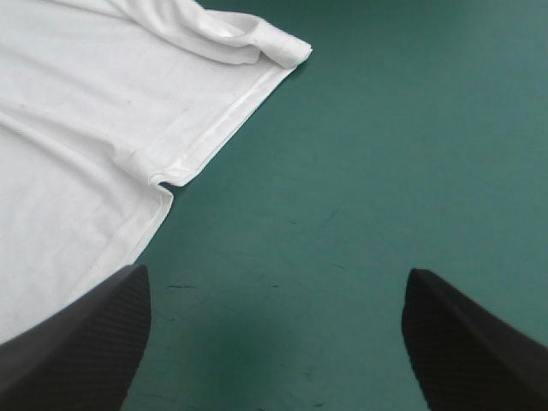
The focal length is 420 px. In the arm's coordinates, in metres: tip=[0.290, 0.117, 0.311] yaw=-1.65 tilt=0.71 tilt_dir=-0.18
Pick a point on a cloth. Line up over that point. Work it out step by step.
Cloth: pixel (124, 93)
Spot straight below the gripper: (246, 321)
Offset right in the picture ≈ -0.119 m
Offset up in the picture ≈ 0.195 m
Picture right, in the arm's axes = (cos(yaw), sin(yaw)) = (cos(-1.65), sin(-1.65)) = (-0.079, -0.997)
Picture up, in the arm's axes = (-sin(yaw), cos(yaw)) = (0.997, -0.079)
Move = offset right × picture right + offset up × picture up = -0.119 × (-0.079, -0.997) + 0.195 × (0.997, -0.079) = (0.204, 0.103) m
Goal = tip + move = (0.290, 0.117) + (0.204, 0.103) = (0.494, 0.220) m
Length of the move = √(0.204² + 0.103²) = 0.229 m
Lined up already (within 0.02 m)? 0.229 ≥ 0.02, so no
